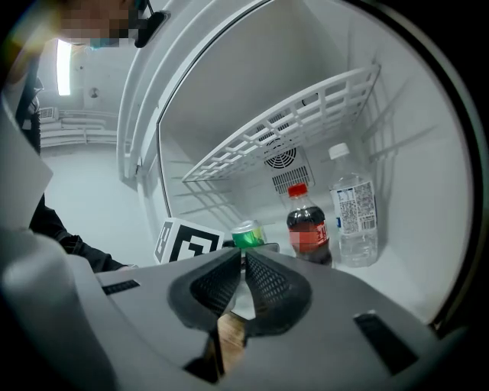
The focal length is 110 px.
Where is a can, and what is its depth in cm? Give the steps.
Pixel: (246, 234)
Edges: (232, 238), (263, 231)
Size in the image = sqrt((263 - 232)**2 + (238 - 231)**2) = 32 px
Physical size ~ 6.0 cm
Depth = focal length * physical size / size in the image = 110 * 6.0 / 32 = 20.6 cm
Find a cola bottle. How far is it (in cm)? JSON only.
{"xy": [309, 229], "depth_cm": 14.5}
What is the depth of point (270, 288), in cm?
6.7
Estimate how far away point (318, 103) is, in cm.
9.9
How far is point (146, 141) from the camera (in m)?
1.114
